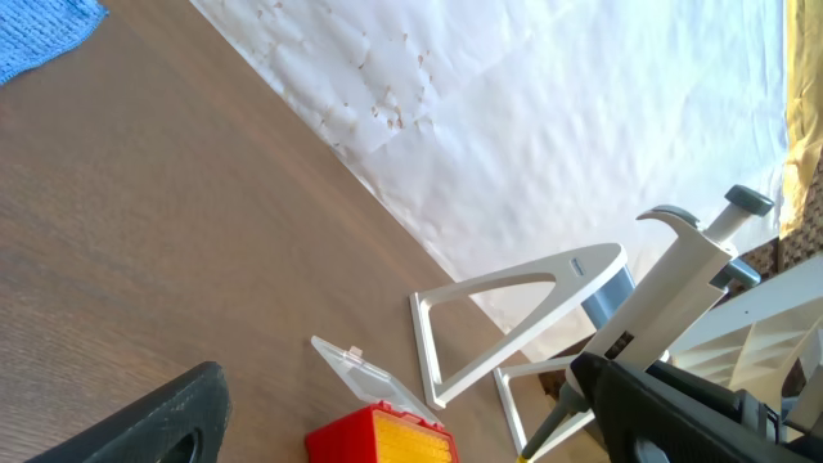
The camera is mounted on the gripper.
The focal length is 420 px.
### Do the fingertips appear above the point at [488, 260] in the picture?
No.

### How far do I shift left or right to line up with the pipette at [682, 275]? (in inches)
Just about 5.8 inches right.

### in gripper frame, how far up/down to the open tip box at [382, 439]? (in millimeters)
The gripper's vertical error to the open tip box at [382, 439], expressed in its own frame, is 169 millimeters down.

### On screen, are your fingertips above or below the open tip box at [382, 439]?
In the photo, the fingertips are above the open tip box at [382, 439].

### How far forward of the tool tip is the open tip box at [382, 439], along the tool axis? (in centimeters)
The open tip box at [382, 439] is 11.2 centimeters ahead.

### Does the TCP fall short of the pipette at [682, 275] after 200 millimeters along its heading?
No.

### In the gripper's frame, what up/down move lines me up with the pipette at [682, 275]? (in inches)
The up/down offset of the pipette at [682, 275] from the tool axis, in the gripper's own frame, is 2.0 inches down.

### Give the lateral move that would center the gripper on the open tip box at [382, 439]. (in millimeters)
About 22 millimeters left, I think.

